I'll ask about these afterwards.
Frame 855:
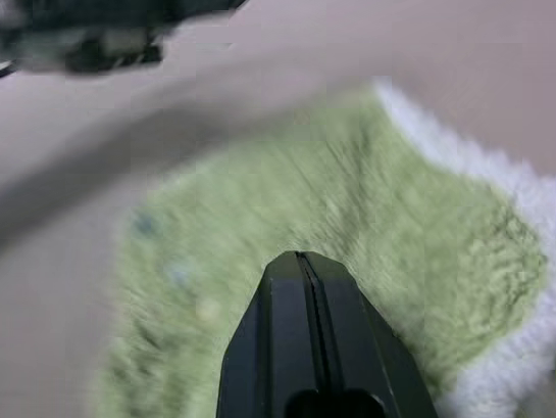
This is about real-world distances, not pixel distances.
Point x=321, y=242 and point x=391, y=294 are 1 inch apart.
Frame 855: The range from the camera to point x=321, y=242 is 4 inches.
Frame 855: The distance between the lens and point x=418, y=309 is 3 inches.
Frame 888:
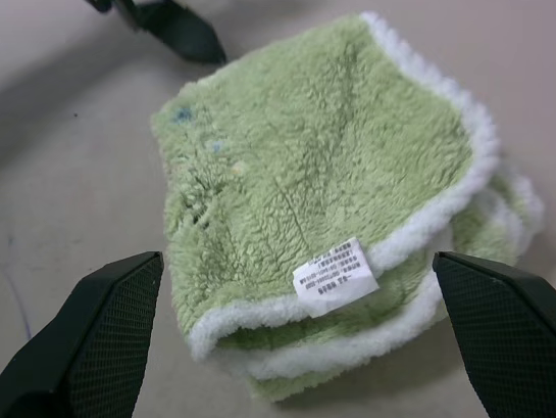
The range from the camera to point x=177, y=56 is 12 inches.
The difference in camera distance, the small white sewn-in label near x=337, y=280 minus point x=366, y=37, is -2 inches.
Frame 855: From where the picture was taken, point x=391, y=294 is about 4 inches away.
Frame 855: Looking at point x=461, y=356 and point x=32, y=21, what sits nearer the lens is point x=461, y=356.
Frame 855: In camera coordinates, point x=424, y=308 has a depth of 3 inches.
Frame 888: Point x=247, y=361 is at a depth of 5 inches.
